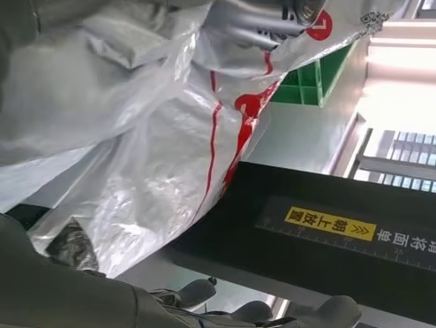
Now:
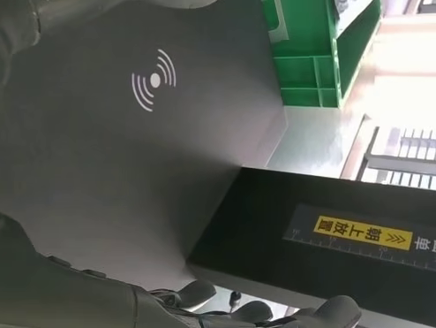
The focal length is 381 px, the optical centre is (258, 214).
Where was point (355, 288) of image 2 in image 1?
[320, 276]
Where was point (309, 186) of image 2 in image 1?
[284, 179]
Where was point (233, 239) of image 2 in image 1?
[209, 226]
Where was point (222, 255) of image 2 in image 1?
[198, 241]
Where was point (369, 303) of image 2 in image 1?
[331, 289]
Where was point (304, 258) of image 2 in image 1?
[274, 246]
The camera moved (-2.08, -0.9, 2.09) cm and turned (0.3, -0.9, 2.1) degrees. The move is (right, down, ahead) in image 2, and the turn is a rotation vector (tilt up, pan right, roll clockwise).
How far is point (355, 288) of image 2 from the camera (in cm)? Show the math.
Match in image 1: (320, 276)
Lens distortion: small
Without the rotation = (320, 276) rotated by (-0.3, 0.9, -2.1) degrees = (328, 276)
Disparity in x = 328 - 355 = -27 px
Pixels from centre = 328 - 258 = 70 px
Depth = (focal length × move right - pixels from centre × move ahead) / disparity = (381 × (-2.08) - 70 × 2.09) / (-27) = (-792.48 - 146.3) / (-27) = -938.78 / (-27) = 34.8 cm
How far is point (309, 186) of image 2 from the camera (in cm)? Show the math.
Match in image 1: (284, 179)
Lens distortion: small
Without the rotation = (284, 179) rotated by (-0.3, 0.9, -2.1) degrees = (289, 180)
Disparity in x = 289 - 309 = -20 px
Pixels from centre = 289 - 258 = 31 px
Depth = (focal length × move right - pixels from centre × move ahead) / disparity = (381 × (-2.08) - 31 × 2.09) / (-20) = (-792.48 - 64.79) / (-20) = -857.27 / (-20) = 42.9 cm
